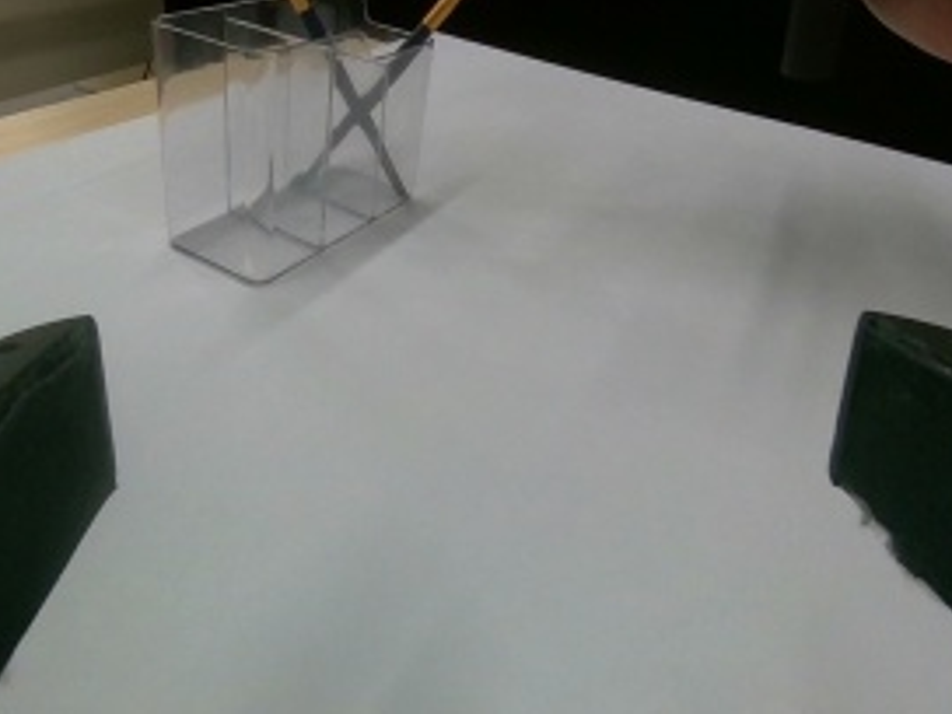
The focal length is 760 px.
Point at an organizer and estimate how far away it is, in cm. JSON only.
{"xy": [288, 110], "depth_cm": 29.1}
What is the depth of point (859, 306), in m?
0.361
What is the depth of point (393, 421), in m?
0.261
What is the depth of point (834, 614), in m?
0.213
